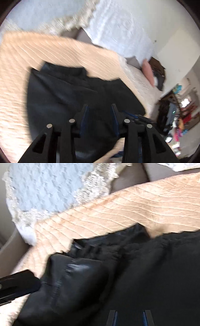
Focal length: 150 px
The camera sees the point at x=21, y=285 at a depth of 15.9 centimetres.
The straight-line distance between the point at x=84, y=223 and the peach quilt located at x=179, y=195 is 32.7 centimetres.
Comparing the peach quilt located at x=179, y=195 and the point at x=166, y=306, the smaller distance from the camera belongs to the point at x=166, y=306.
